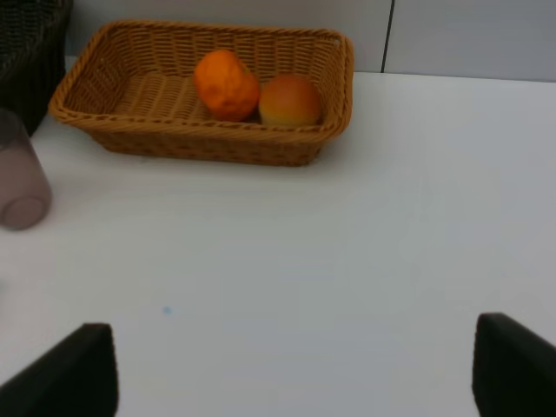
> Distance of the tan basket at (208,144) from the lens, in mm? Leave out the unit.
516
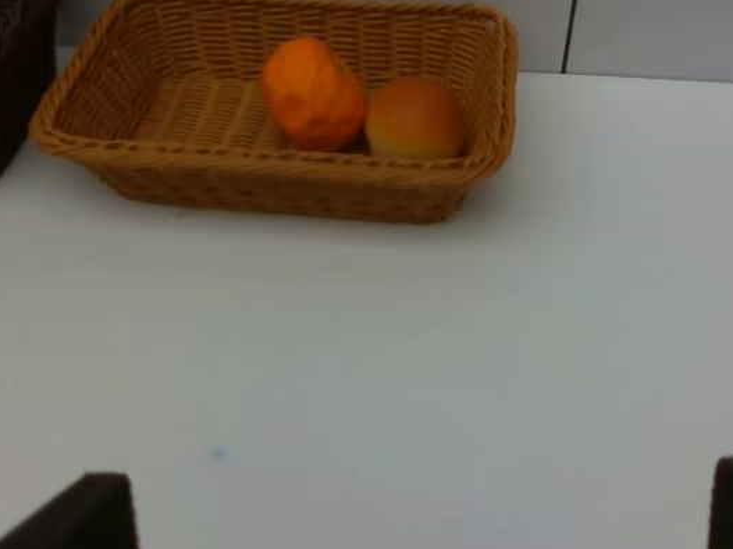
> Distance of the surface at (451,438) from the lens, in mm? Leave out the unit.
393
